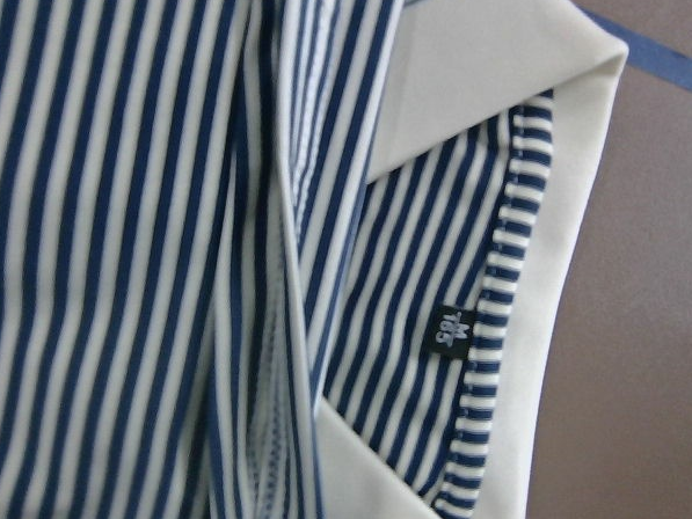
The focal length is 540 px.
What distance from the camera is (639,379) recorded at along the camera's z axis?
0.180m

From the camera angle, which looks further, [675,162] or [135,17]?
[675,162]

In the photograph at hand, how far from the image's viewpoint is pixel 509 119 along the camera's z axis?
14.5 cm

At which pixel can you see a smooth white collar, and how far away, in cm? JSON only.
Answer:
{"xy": [470, 75], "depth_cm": 13.7}

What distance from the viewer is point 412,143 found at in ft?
0.449

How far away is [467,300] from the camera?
0.148m

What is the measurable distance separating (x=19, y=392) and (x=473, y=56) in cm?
13.4

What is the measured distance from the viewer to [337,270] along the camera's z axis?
0.438 feet

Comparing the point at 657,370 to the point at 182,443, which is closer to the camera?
the point at 182,443

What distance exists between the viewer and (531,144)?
0.475ft

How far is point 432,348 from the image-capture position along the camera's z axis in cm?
14.8

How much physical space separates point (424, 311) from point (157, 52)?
9.2cm

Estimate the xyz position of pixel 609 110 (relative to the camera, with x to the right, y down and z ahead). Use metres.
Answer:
(0.074, -0.042, 0.149)

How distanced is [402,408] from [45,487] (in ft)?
0.290

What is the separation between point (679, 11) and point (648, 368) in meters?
0.118

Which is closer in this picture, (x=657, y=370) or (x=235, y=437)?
(x=235, y=437)

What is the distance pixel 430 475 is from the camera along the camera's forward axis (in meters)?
0.151

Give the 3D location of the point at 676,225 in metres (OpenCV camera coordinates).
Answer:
(0.111, -0.011, 0.178)
